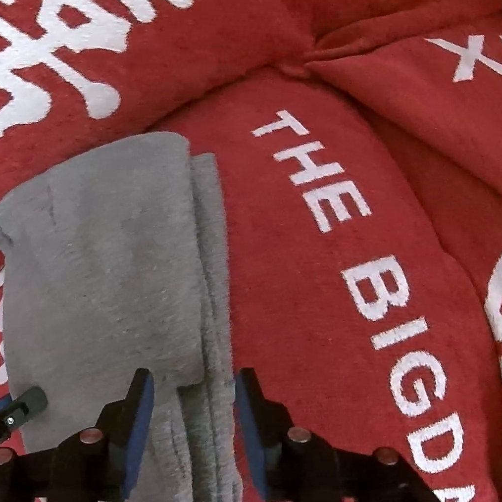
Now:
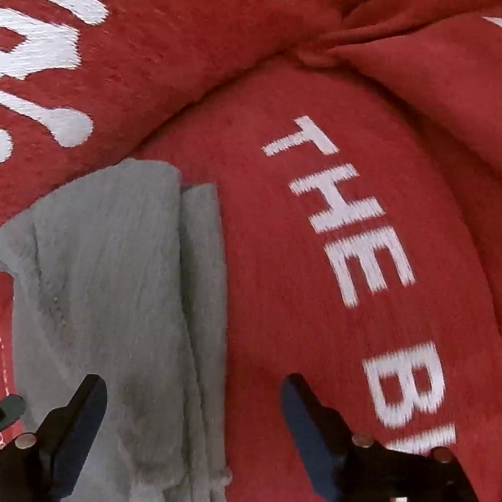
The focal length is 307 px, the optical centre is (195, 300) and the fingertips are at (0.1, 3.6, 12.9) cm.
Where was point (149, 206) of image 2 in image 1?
[166, 167]
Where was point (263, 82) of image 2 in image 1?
[253, 86]
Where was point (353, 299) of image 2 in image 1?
[327, 227]
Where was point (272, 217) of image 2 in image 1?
[260, 176]
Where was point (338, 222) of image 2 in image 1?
[312, 178]
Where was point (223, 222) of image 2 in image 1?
[221, 181]
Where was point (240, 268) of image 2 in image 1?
[236, 215]
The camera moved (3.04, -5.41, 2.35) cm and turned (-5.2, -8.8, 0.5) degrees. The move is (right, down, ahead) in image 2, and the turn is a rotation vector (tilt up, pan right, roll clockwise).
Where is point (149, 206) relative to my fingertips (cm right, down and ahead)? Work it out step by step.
Match in image 1: (166, 167)
Lens distortion: too large to triangulate
Depth ~ 14.4 cm
Right of the camera ~ -2.3 cm
Down from the camera ~ -4.6 cm
Offset = (right, down, depth) - fingertips = (-2.3, -4.6, 14.4) - (0.1, 3.6, 12.9) = (-2.4, -8.2, 1.5) cm
Between the fingers? no
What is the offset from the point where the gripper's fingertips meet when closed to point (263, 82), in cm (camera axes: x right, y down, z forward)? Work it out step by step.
Match in image 1: (253, 86)
Lens distortion: too large to triangulate
Depth ~ 14.3 cm
Right of the camera ~ 4.0 cm
Down from the camera ~ -12.8 cm
Offset = (right, down, depth) - fingertips = (4.0, -12.8, 14.3) - (0.1, 3.6, 12.9) = (3.9, -16.4, 1.4) cm
Between the fingers? no
